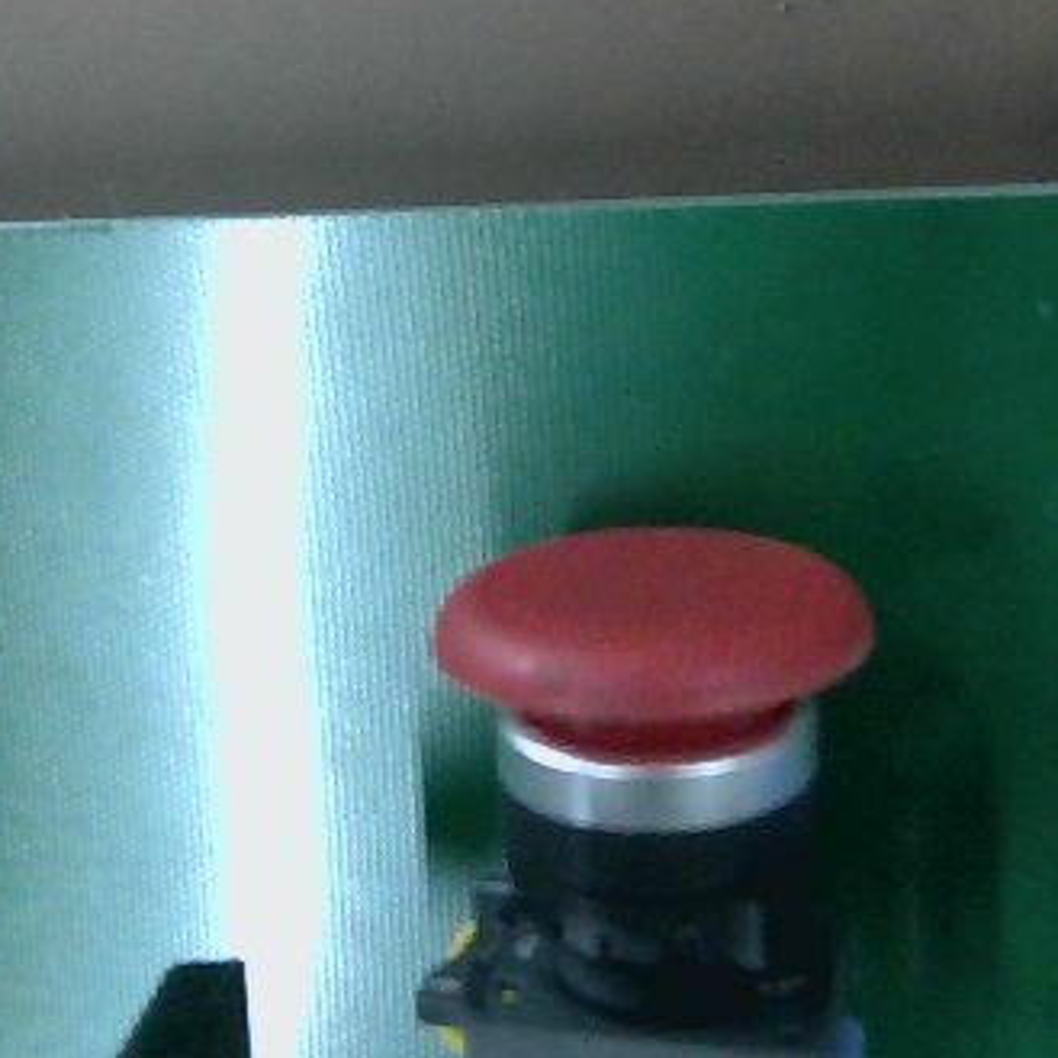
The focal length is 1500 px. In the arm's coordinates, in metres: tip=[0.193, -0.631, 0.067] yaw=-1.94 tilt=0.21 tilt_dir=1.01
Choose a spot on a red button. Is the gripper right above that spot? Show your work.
Red button: pixel (638, 644)
Spot straight below the gripper: (695, 988)
Error right in the image: about -0.001 m
Error up in the image: about 0.044 m
Image right, in the arm's axes = (cos(yaw), sin(yaw)) = (cos(-1.94), sin(-1.94)) = (-0.361, -0.933)
Image up, in the arm's axes = (-sin(yaw), cos(yaw)) = (0.933, -0.361)
Move = error right * image right + error up * image up = -0.001 * (-0.361, -0.933) + 0.044 * (0.933, -0.361) = (0.041, -0.015) m
New position = tip + move = (0.193, -0.631) + (0.041, -0.015) = (0.234, -0.646) m
Length of the move = sqrt(0.041^2 + (-0.015)^2) = 0.044 m
Lined up (within 0.02 m)? 0.044 >= 0.02, so no
